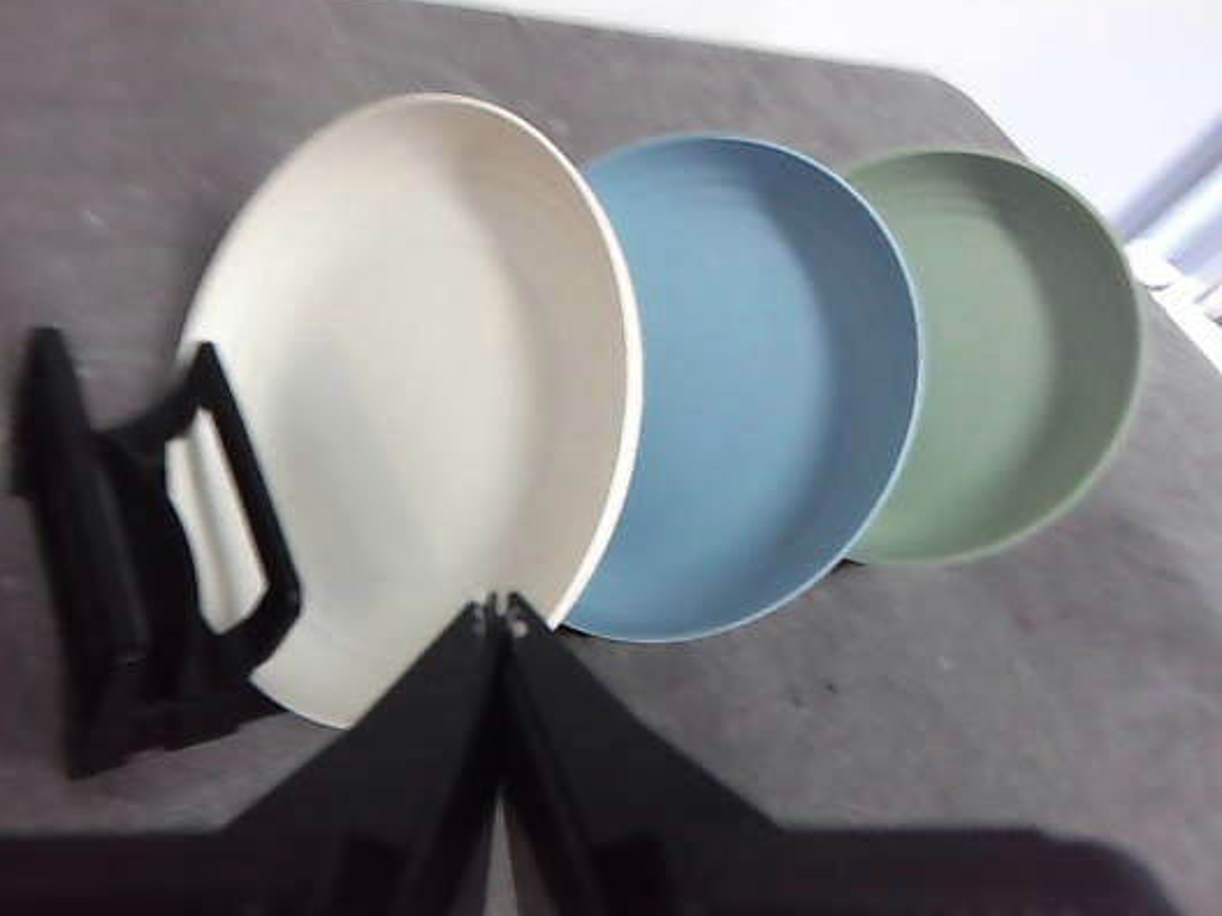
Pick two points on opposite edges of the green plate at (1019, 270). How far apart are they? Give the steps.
Real size: about 18.2 cm
Opposite edges: (992, 155), (997, 547)
Size in pixels = sqrt((997 - 992)^2 + (547 - 155)^2) = 392 px
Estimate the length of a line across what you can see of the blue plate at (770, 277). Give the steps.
Real size: about 18.4 cm
Opposite edges: (740, 622), (757, 142)
Size in pixels = sqrt((757 - 740)^2 + (622 - 142)^2) = 480 px
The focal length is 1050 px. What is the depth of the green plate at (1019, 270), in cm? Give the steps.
Distance = focal length * real size / size in pixels = 1050 * 18.2 / 392 = 48.8 cm
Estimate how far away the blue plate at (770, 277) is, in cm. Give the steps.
Distance = focal length * real size / size in pixels = 1050 * 18.4 / 480 = 40.2 cm
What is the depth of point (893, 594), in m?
0.555
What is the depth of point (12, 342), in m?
0.426
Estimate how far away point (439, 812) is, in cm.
8.5
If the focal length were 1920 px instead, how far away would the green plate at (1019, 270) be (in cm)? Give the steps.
Distance = focal length * real size / size in pixels = 1920 * 18.2 / 392 = 89.1 cm
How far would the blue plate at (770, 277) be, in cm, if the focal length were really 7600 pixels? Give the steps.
Distance = focal length * real size / size in pixels = 7600 * 18.4 / 480 = 291.3 cm
